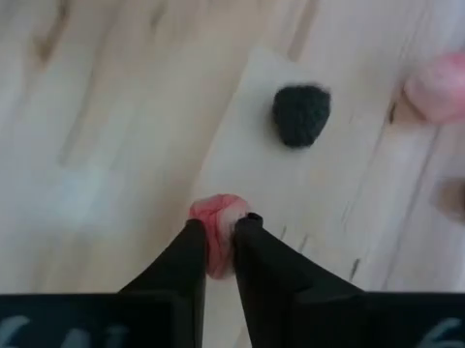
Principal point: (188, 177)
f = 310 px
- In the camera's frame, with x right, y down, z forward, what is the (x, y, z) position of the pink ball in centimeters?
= (11.4, -4.0, 13.6)
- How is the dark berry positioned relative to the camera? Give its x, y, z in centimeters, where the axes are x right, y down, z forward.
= (4.7, -2.6, 13.0)
